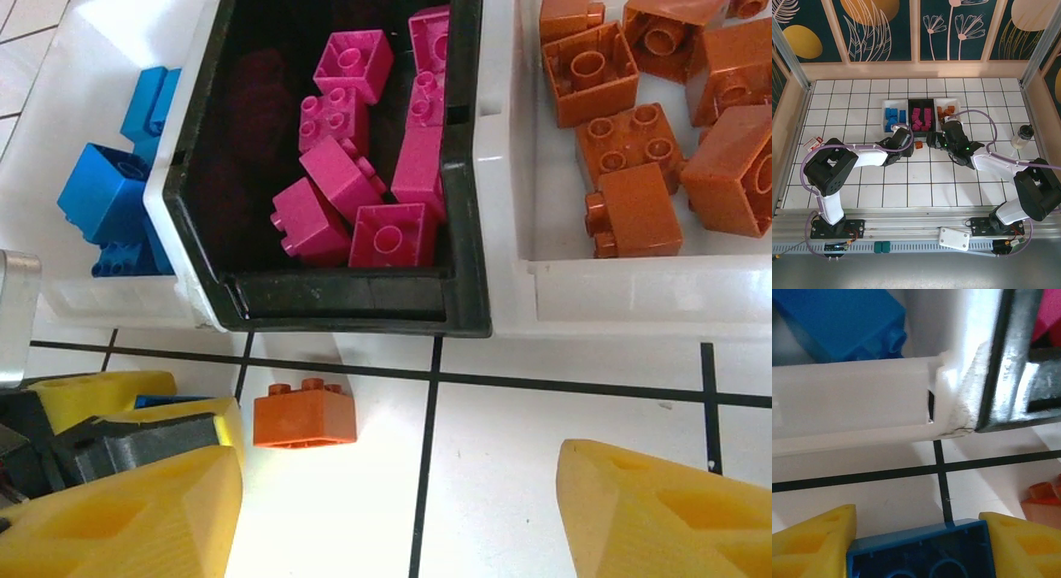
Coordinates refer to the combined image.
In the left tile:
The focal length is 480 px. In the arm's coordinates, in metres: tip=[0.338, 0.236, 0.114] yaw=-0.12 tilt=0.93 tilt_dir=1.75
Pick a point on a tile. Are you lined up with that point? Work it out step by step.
Tile: at (493, 423)
Going straight down, the gripper lands at: (493, 483)
Error right in the picture ~ 0.002 m
Error up in the picture ~ 0.022 m
Picture right, in the arm's axes = (cos(yaw), sin(yaw)) = (cos(-0.12), sin(-0.12)) = (0.993, -0.120)
Picture up, in the arm's axes = (-sin(yaw), cos(yaw)) = (0.120, 0.993)
Move = error right * picture right + error up * picture up = 0.002 * (0.993, -0.120) + 0.022 * (0.120, 0.993) = (0.005, 0.022) m
Target = tip + move = (0.338, 0.236) + (0.005, 0.022) = (0.343, 0.258) m
Length of the move = sqrt(0.005**2 + 0.022**2) = 0.023 m
Lined up (within 0.02 m)? 0.023 >= 0.02, so no
